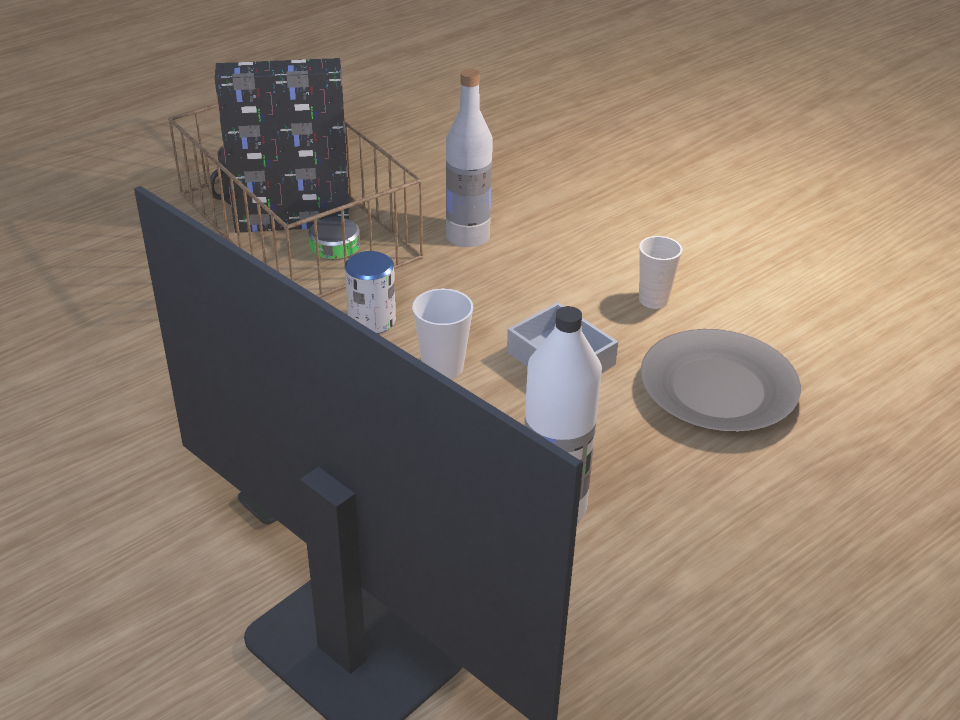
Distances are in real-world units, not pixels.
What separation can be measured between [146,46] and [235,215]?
0.863m

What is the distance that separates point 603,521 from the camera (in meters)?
1.548

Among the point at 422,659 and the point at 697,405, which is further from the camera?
the point at 697,405

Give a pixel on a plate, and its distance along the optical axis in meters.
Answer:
(720, 380), 1.766 meters

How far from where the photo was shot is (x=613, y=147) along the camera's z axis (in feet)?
7.566

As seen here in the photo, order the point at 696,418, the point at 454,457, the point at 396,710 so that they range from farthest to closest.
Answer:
the point at 696,418 → the point at 396,710 → the point at 454,457

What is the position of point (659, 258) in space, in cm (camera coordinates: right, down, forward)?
(28.5, -16.1, 190.4)

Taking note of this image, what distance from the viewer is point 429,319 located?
176.3 cm

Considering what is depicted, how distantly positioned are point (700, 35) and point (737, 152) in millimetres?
530

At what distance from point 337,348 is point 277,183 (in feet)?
3.220

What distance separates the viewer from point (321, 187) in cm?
201.8

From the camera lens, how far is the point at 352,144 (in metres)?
2.297

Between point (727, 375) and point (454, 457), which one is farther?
point (727, 375)

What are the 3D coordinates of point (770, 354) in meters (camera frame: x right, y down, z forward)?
(0.434, -0.008, 1.790)

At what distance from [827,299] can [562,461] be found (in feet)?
3.727

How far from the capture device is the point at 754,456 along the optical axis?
1647 mm

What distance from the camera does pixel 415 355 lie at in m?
1.804

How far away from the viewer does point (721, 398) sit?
173.4 cm
